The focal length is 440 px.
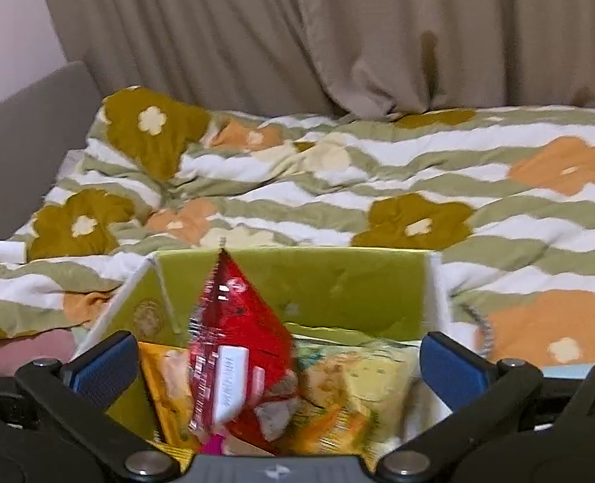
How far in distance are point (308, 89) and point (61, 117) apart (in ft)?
2.80

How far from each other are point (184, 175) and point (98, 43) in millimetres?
761

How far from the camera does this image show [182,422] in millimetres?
312

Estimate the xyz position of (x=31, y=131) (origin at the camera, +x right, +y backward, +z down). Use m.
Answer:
(-0.843, -1.179, -0.351)

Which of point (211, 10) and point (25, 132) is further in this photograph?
point (211, 10)

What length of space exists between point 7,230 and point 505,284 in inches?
49.05

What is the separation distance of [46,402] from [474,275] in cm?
70.4

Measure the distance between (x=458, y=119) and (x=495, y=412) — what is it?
120.7 cm

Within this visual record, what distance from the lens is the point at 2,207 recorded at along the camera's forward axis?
1.06m

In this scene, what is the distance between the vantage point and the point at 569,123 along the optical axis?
97.7 centimetres

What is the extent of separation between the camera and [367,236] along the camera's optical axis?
0.87 m

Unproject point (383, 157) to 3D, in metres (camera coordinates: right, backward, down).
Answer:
(0.217, -1.077, -0.211)

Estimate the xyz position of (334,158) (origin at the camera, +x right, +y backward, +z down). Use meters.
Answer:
(0.093, -1.071, -0.205)

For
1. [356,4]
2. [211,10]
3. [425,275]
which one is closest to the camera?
[425,275]

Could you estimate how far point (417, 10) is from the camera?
3.557 ft

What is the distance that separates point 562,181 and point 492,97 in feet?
1.77

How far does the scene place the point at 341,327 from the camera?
37.9 cm

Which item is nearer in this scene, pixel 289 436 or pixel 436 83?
pixel 289 436

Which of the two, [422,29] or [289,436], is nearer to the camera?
[289,436]

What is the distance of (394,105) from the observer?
126.7 cm

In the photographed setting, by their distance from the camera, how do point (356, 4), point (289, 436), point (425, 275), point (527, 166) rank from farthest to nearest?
point (356, 4) → point (527, 166) → point (425, 275) → point (289, 436)

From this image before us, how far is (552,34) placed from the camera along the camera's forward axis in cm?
107.1

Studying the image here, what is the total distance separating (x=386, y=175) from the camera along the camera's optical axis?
1028 millimetres
